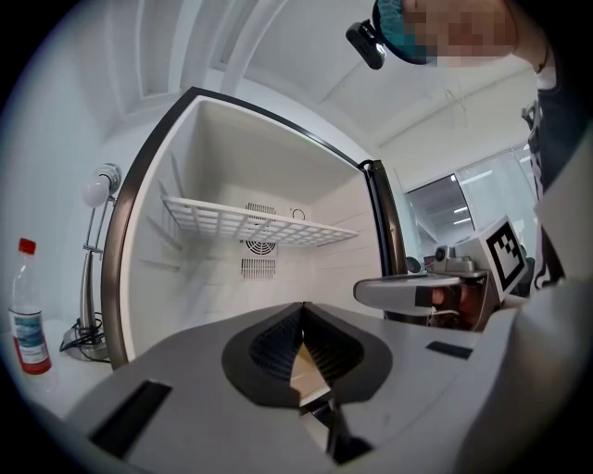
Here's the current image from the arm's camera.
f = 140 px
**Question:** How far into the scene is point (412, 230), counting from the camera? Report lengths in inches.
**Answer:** ~70.0 inches.

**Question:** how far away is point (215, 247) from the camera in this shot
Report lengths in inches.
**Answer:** ~11.4 inches.

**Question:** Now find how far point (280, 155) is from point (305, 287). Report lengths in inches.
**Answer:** ~13.9 inches.

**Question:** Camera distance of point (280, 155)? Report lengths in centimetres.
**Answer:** ~25.9 centimetres.

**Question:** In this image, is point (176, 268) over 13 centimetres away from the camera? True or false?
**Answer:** True.

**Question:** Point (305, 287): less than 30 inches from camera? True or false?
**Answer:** True.

